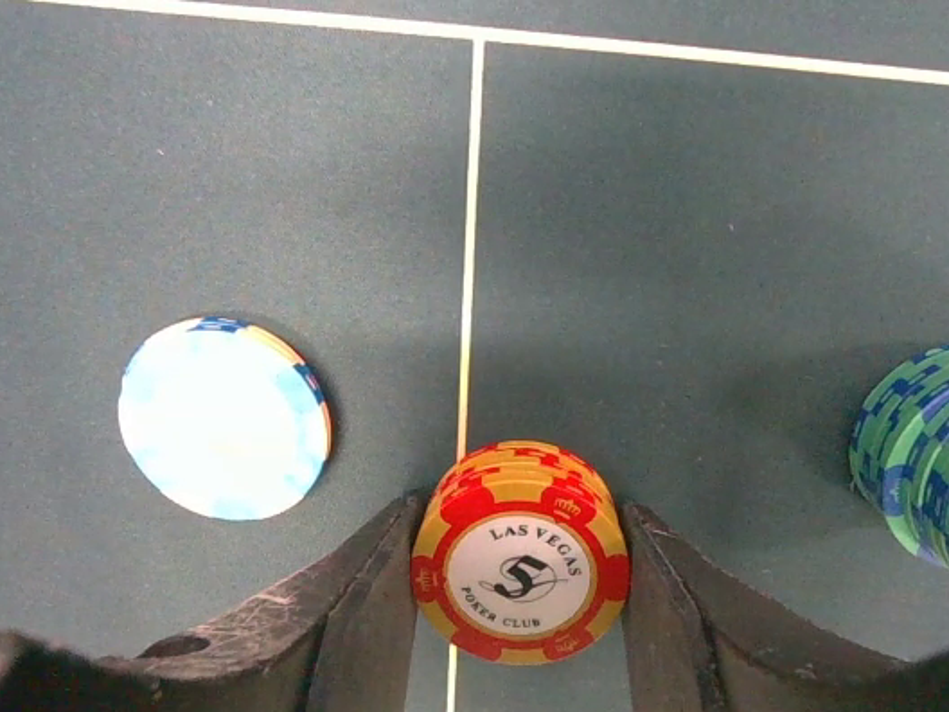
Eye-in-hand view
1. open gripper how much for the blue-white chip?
About 0.041 m
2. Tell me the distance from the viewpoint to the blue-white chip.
About 0.135 m
